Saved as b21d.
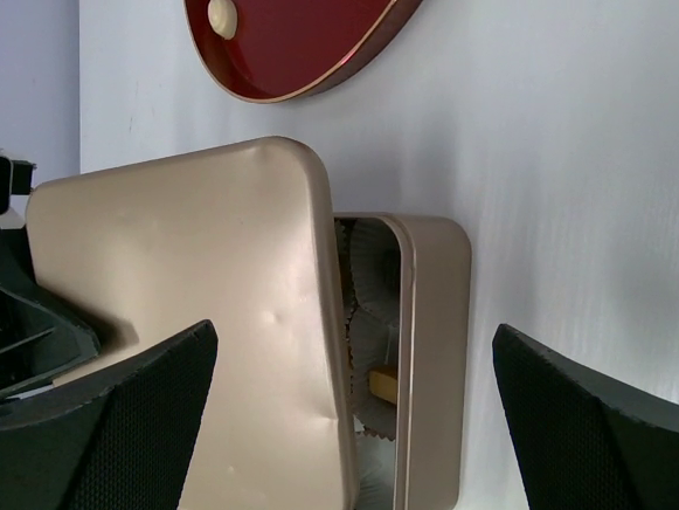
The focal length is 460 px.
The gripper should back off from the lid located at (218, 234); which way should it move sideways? right
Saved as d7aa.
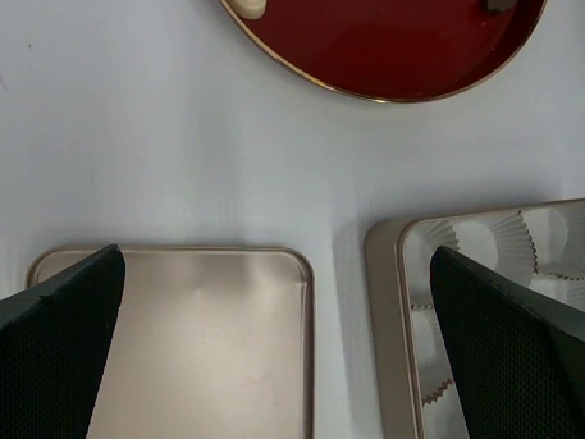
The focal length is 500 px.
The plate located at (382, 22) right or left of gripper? right
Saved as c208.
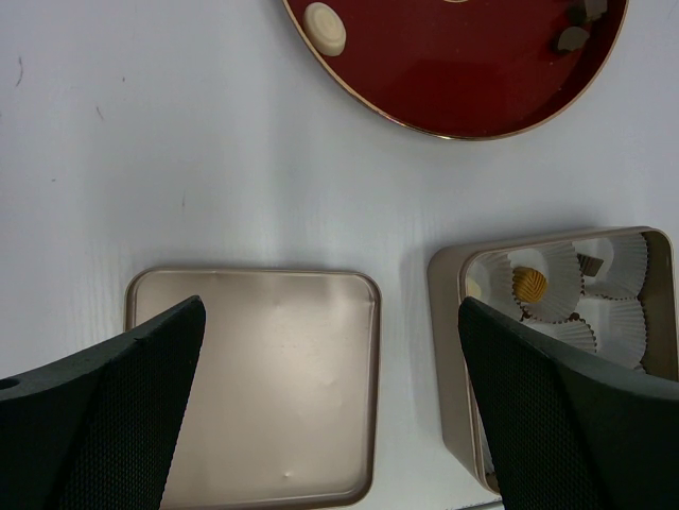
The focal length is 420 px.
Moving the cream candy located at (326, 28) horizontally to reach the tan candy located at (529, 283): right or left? right
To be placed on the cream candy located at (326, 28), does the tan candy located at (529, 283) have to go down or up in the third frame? up
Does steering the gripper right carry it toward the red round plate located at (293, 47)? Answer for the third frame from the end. No
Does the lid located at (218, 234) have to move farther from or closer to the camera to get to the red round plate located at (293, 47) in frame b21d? farther
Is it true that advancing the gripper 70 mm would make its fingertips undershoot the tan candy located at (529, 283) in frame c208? Yes
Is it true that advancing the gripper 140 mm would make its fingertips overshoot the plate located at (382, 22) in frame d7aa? No
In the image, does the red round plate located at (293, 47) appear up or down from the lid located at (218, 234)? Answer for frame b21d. up
